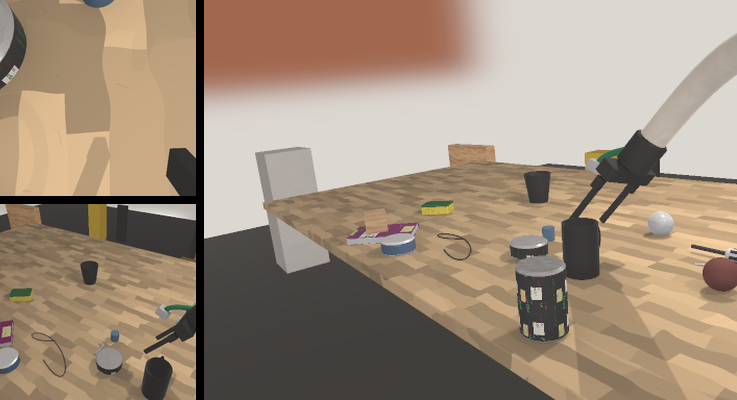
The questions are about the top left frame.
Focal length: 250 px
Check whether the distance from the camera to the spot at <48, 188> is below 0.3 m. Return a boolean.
true
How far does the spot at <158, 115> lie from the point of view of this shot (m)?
Close to 0.178 m.
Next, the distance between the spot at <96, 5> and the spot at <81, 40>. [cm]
About 3.2 cm apart.
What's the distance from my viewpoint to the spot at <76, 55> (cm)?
Around 19.7 cm.
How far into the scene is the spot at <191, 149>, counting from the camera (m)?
The camera is 0.171 m from the spot at <191, 149>.
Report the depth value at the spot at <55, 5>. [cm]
Its depth is about 21.2 cm.
